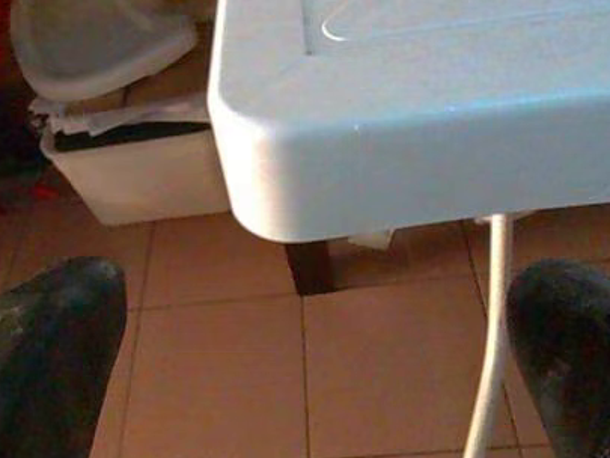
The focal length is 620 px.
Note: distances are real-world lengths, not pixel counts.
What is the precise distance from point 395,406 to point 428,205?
720 mm

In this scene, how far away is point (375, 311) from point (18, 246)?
0.686 m

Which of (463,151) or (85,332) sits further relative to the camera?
(463,151)

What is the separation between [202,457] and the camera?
0.830m

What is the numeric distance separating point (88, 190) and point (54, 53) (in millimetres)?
229

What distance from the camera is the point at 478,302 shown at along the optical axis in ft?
2.953

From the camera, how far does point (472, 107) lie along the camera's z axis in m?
0.147

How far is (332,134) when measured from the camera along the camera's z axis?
0.150 metres

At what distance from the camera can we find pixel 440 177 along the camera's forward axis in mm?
155

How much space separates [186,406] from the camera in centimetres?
87.8

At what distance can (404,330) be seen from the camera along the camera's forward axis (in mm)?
893

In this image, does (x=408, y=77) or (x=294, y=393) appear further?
(x=294, y=393)

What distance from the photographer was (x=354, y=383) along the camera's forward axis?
0.859 meters

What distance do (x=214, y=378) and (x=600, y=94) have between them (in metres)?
0.820

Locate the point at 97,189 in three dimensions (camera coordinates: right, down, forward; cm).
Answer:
(-35.1, -6.6, 103.0)

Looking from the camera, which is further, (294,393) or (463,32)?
(294,393)

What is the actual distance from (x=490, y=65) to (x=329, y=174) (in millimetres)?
48

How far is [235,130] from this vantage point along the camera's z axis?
6.20 inches

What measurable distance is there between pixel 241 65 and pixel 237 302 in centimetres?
82.2

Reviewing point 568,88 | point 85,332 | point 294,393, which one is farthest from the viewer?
point 294,393

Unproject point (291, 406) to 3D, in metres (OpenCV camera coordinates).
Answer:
(-0.019, 0.249, 0.854)

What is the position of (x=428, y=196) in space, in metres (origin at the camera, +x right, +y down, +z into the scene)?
(0.031, -0.008, 0.159)

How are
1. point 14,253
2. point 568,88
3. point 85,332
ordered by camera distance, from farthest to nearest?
point 14,253
point 568,88
point 85,332
